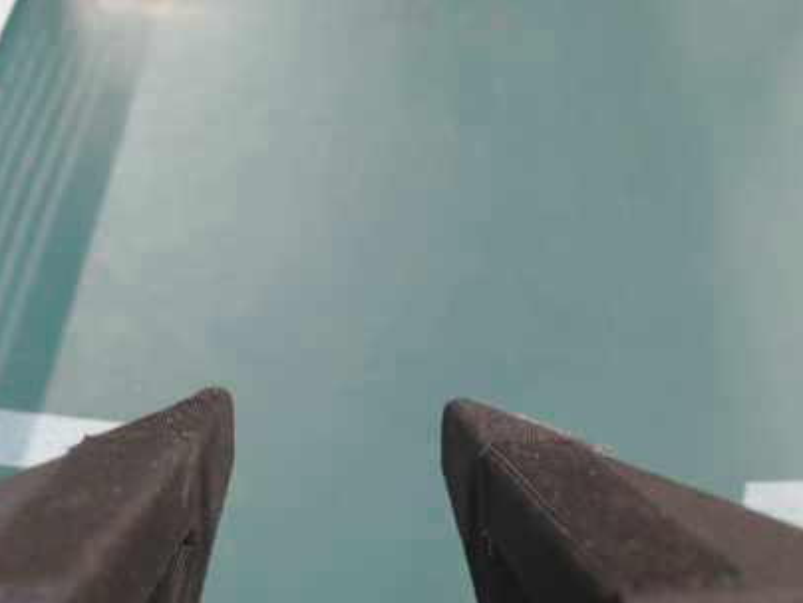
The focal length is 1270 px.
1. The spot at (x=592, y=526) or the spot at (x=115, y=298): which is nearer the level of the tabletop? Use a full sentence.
The one that's lower is the spot at (x=115, y=298).
